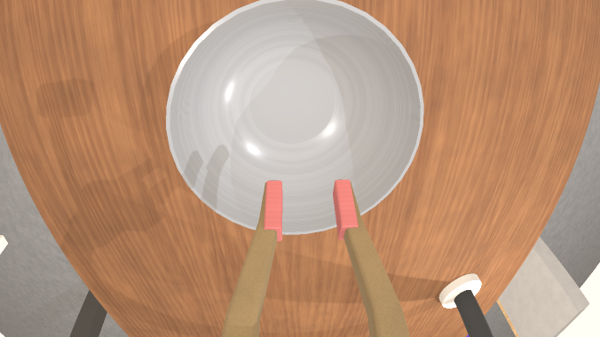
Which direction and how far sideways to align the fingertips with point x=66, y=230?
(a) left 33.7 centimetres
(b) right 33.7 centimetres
(a) left 33.7 centimetres
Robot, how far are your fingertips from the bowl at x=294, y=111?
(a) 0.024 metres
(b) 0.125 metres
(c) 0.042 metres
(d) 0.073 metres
(b) 0.125 metres
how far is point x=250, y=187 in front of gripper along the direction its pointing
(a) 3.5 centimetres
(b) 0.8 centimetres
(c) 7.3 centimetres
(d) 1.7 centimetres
(c) 7.3 centimetres
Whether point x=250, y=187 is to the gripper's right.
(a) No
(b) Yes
(a) No
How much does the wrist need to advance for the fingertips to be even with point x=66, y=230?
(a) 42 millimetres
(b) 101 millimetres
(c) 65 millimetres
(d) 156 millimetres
(c) 65 millimetres
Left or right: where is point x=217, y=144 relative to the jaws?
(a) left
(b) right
(a) left
